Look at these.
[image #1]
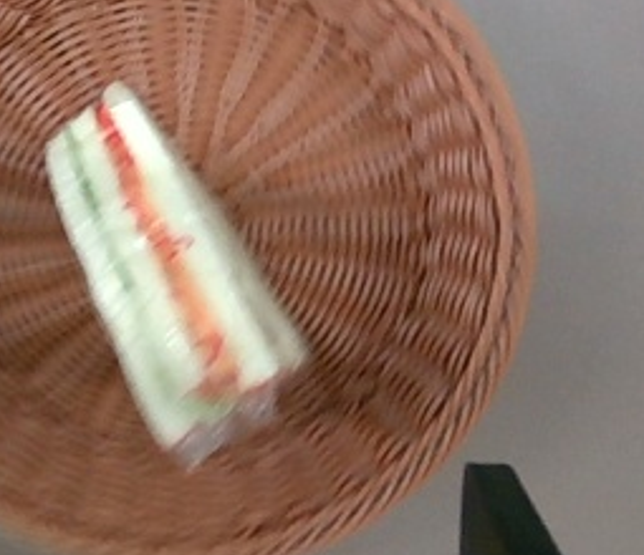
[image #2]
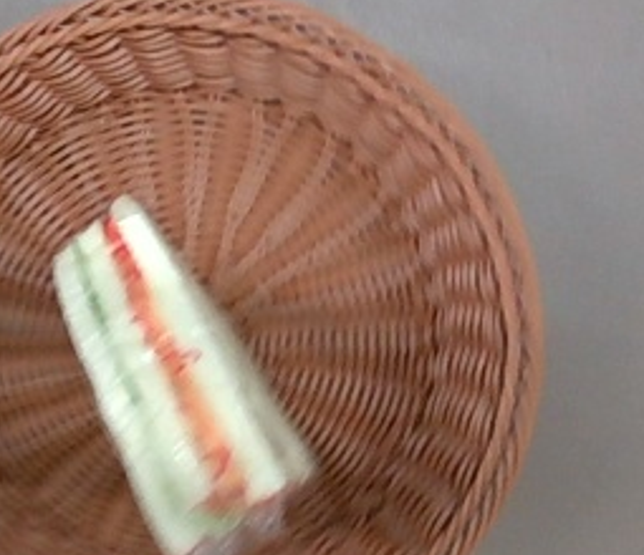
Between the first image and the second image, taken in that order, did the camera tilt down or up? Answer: up
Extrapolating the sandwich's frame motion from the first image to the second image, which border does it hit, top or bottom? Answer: bottom
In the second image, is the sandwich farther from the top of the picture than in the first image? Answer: yes
